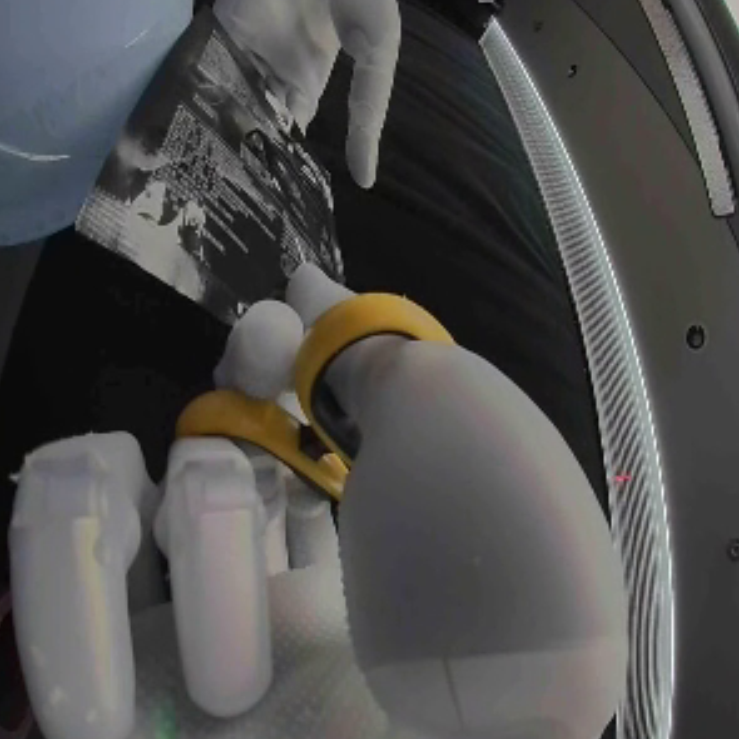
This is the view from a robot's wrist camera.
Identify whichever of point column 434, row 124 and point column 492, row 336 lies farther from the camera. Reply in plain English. I'd go with point column 434, row 124.
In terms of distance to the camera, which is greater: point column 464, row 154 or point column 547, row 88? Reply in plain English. Point column 547, row 88 is the farther one.
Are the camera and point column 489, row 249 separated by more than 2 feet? yes
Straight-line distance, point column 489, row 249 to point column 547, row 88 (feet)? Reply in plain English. My estimate is 3.8 feet.
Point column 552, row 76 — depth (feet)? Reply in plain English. About 5.0 feet.
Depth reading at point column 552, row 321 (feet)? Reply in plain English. 4.1 feet.
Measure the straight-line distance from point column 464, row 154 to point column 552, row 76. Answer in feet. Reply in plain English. About 3.0 feet, straight-line.
